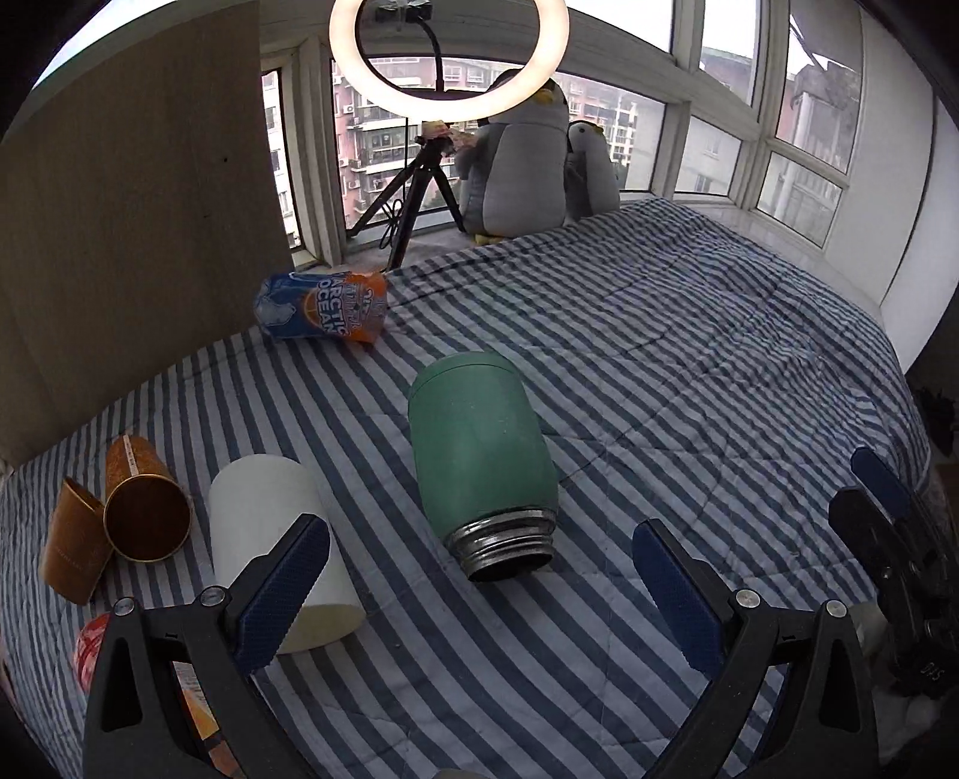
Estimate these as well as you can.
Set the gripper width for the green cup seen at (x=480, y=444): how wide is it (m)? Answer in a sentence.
To fit around the green cup seen at (x=480, y=444), the fingers should spread 0.073 m.
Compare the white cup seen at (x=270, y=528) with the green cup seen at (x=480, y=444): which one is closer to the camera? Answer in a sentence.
Between the white cup seen at (x=270, y=528) and the green cup seen at (x=480, y=444), the one that comes first in depth is the white cup.
